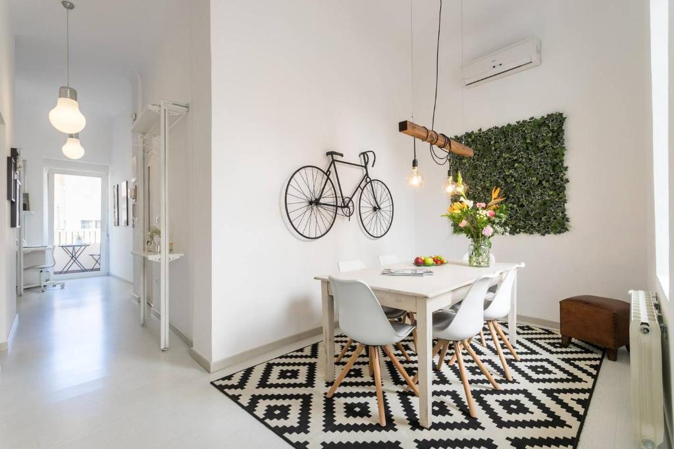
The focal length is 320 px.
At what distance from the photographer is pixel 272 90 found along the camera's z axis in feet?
9.62

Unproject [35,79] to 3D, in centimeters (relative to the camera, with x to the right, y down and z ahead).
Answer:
(-455, -220, 478)

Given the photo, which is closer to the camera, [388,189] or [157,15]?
[157,15]

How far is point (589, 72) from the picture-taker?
10.6 feet

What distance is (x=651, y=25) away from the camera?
80.1 inches

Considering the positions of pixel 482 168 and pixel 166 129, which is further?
pixel 482 168

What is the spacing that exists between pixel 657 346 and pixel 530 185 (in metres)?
2.35

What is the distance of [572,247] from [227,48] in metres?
3.89

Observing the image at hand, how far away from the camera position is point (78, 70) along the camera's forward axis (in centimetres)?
447

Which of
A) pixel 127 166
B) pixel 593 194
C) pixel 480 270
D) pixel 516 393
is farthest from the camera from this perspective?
pixel 127 166

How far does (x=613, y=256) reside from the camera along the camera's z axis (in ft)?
10.2

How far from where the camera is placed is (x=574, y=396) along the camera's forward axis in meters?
2.08

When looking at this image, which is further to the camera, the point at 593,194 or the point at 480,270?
the point at 593,194

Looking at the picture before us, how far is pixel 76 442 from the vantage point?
1684mm

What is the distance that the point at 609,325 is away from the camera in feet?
8.52

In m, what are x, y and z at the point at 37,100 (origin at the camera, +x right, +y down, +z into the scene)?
(-5.29, -2.19, 5.60)

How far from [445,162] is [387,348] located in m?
2.91

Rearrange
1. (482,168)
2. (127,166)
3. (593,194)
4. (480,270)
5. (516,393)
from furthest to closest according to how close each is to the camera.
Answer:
(127,166) → (482,168) → (593,194) → (480,270) → (516,393)

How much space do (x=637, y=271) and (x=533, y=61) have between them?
2.40m

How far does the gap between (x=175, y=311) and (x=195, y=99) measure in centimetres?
220

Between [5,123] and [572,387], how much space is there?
5325 mm

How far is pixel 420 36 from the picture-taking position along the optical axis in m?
4.29

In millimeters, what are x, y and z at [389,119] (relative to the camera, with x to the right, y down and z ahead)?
(750, -1491, 4477)
